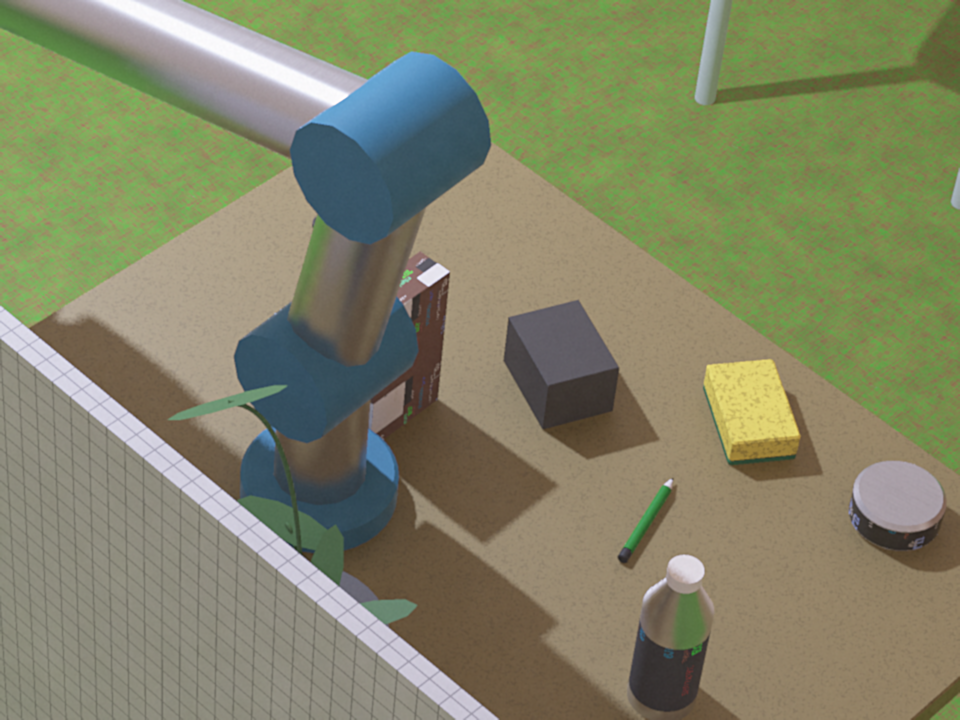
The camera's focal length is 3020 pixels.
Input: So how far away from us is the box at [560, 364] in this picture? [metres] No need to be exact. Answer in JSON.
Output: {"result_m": 2.8}
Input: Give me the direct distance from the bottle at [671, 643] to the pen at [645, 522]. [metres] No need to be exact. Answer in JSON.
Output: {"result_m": 0.2}
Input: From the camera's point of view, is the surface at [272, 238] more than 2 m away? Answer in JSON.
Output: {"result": true}
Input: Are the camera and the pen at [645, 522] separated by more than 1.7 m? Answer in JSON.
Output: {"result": true}
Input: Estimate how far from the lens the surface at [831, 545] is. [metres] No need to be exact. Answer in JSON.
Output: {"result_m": 2.7}
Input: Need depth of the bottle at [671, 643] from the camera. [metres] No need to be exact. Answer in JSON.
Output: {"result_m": 2.5}
